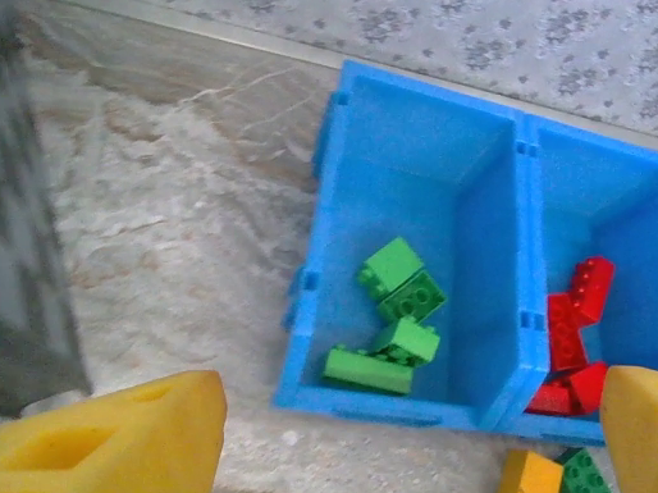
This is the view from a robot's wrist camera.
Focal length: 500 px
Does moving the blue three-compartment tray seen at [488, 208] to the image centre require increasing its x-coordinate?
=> No
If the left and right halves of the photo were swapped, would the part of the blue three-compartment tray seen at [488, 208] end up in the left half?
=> Yes
